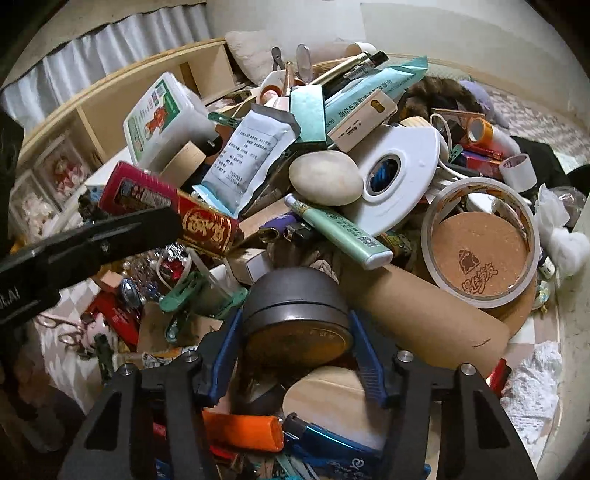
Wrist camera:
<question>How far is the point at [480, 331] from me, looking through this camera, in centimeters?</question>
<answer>7.9cm.</answer>
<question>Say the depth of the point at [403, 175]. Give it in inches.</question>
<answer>4.5in.</answer>
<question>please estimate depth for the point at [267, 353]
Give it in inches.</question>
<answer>4.0in.</answer>
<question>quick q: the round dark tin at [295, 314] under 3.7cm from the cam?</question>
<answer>No.</answer>
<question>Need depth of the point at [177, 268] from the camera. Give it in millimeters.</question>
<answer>144mm.</answer>
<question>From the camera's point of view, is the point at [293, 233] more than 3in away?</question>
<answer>Yes.</answer>
